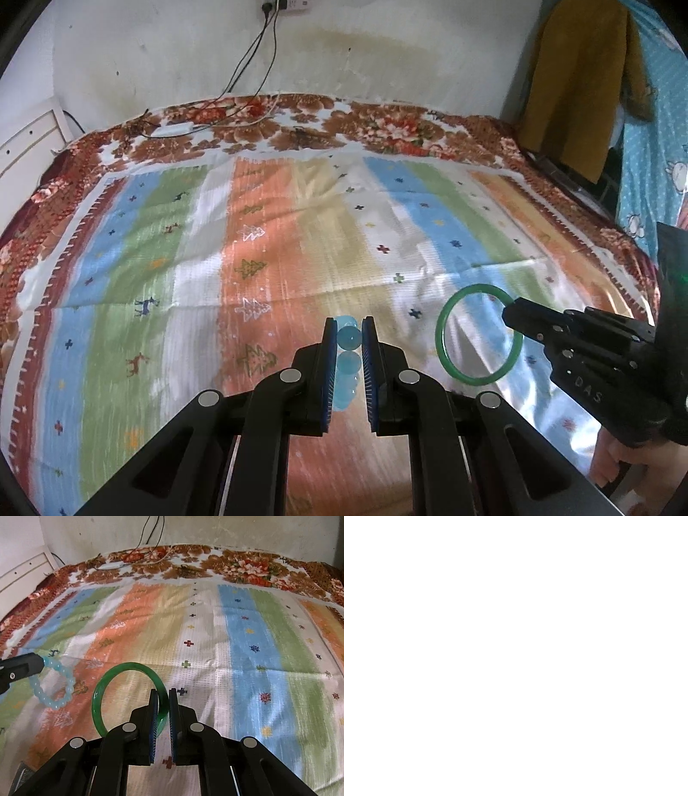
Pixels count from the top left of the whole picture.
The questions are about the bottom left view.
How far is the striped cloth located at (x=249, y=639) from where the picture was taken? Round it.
35 centimetres

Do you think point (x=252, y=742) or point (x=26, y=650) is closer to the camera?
point (x=252, y=742)

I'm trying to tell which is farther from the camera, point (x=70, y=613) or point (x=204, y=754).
point (x=70, y=613)

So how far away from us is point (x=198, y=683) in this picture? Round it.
28 centimetres

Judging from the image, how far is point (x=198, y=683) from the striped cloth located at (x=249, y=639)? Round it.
17 centimetres

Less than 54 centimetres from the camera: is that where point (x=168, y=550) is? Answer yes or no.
no

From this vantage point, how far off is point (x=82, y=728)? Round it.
22 centimetres

